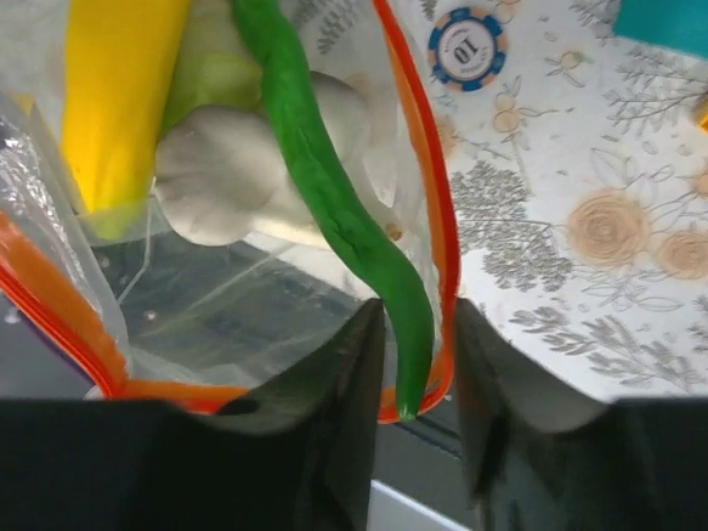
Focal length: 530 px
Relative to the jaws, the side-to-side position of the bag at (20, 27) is 10.5 inches to the left.
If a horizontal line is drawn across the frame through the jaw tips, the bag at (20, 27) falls above it.
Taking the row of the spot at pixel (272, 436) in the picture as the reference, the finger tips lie above it.
